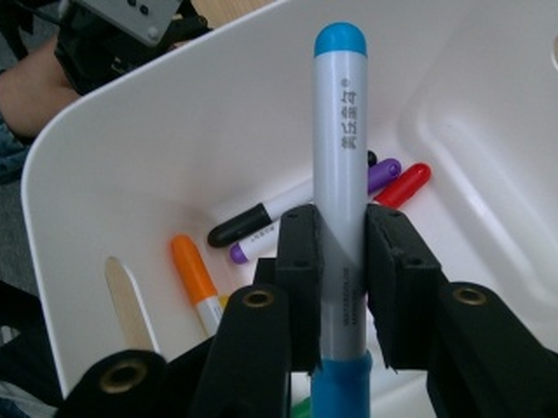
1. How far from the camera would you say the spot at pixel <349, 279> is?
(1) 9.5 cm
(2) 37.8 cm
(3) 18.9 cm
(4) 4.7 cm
(1)
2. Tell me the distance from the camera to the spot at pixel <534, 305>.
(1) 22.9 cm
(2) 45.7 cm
(1)
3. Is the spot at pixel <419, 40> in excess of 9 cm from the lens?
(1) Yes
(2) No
(1)
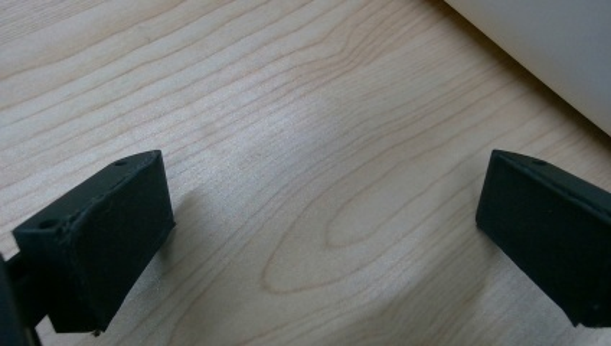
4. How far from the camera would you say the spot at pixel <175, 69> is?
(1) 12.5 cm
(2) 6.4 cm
(1)
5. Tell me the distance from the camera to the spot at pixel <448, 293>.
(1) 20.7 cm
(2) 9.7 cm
(2)
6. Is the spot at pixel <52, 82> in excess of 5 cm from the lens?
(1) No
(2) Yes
(2)
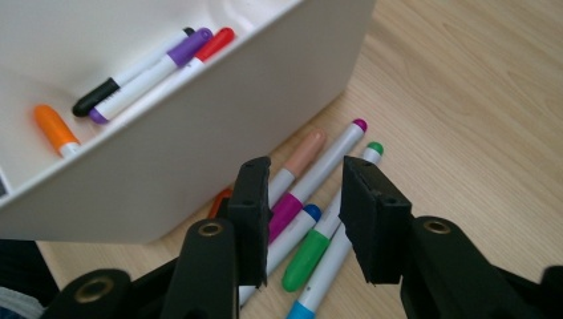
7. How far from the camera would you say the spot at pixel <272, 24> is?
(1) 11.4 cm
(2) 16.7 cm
(1)
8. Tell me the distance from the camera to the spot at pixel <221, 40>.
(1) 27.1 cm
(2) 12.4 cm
(1)
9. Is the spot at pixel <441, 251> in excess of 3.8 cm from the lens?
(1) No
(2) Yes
(2)
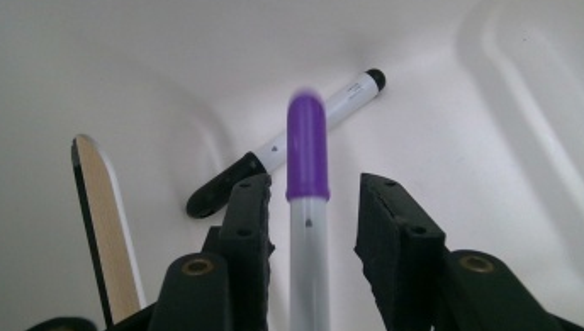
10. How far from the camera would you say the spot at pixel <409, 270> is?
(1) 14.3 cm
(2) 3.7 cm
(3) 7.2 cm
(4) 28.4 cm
(3)
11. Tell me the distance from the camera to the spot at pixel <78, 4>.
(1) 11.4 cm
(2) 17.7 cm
(1)
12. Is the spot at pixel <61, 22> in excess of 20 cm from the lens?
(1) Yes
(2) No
(2)
